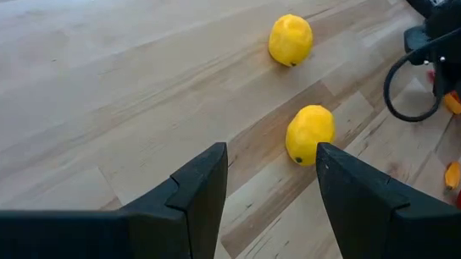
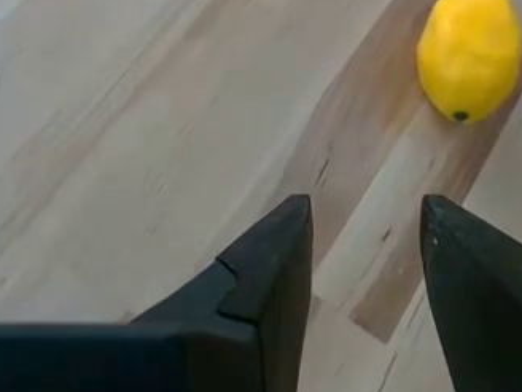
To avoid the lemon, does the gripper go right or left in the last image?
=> left
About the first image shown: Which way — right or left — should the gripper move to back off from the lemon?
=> left
